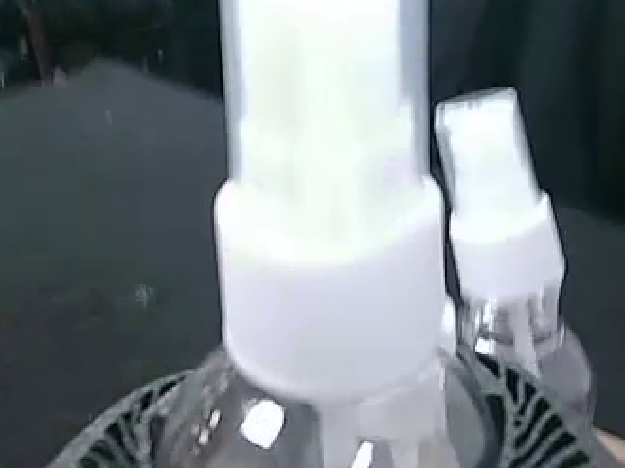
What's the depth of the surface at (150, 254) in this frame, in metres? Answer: Roughly 0.384 m.
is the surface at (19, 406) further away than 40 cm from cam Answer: nope
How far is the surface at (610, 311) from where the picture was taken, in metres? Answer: 0.347 m, roughly.
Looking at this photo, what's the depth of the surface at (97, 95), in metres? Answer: The depth is 0.545 m.
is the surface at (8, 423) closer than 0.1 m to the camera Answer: nope
